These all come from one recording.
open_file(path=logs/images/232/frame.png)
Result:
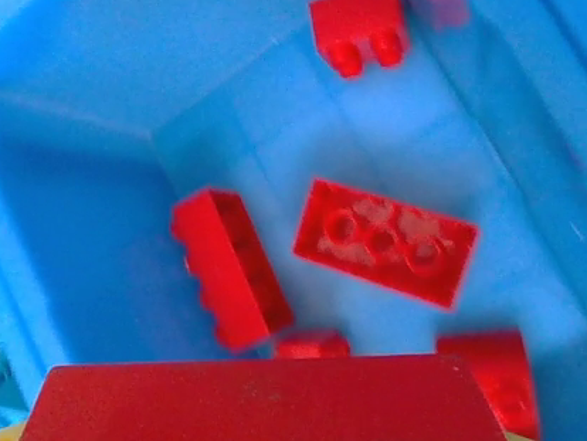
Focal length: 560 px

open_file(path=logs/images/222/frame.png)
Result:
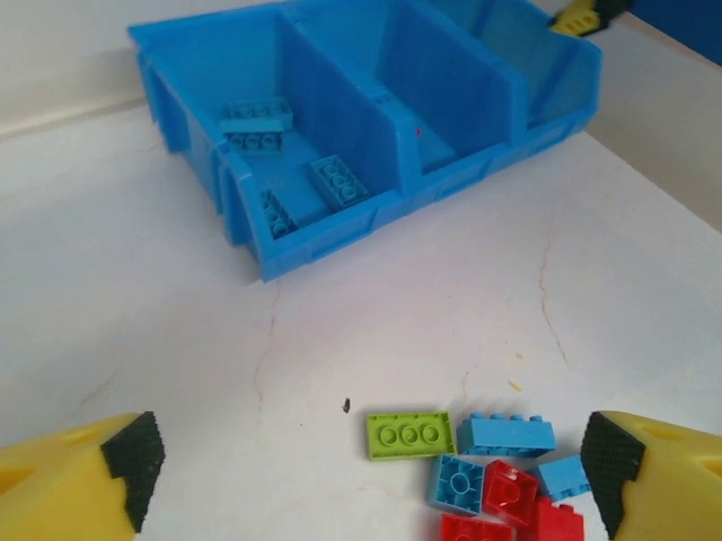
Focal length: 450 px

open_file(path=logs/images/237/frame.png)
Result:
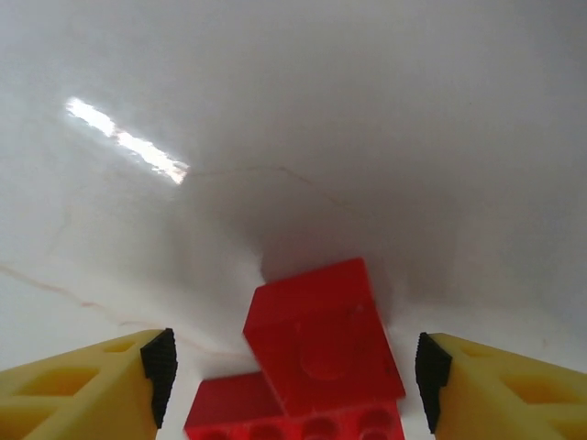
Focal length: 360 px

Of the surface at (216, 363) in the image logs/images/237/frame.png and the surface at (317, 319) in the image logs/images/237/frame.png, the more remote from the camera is the surface at (216, 363) in the image logs/images/237/frame.png.
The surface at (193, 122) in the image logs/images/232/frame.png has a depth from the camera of 10.0 in.
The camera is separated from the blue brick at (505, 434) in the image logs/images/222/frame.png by 12.4 in.
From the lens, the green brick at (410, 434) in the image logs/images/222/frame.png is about 12.8 in away.
